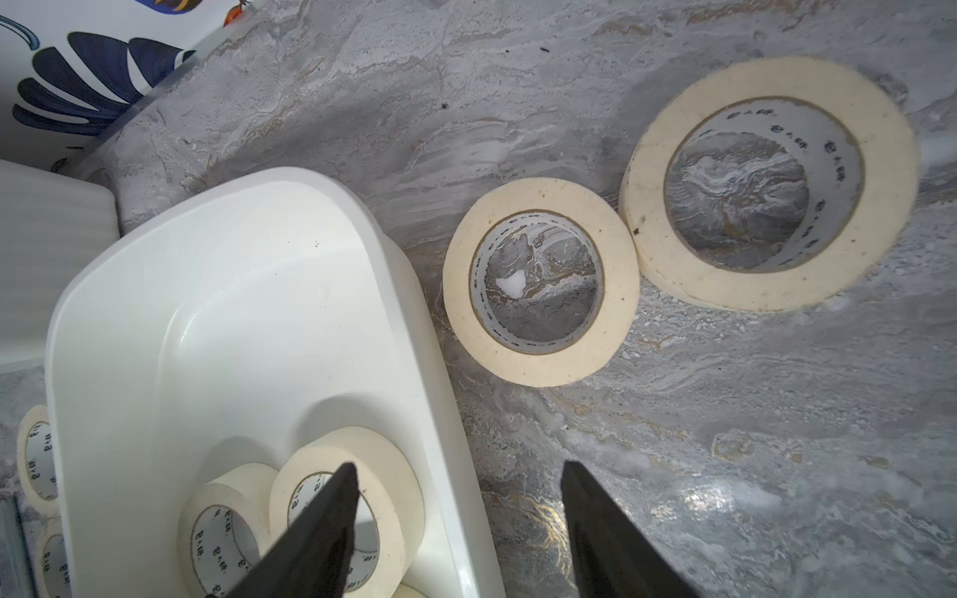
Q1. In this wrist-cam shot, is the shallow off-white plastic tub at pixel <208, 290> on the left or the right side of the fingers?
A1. Left

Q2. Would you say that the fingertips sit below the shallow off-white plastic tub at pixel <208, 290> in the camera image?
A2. Yes

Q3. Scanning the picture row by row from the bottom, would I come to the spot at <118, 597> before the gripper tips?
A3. Yes

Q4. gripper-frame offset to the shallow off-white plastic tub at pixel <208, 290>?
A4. Left 25.3 cm; down 5.7 cm; forward 23.0 cm

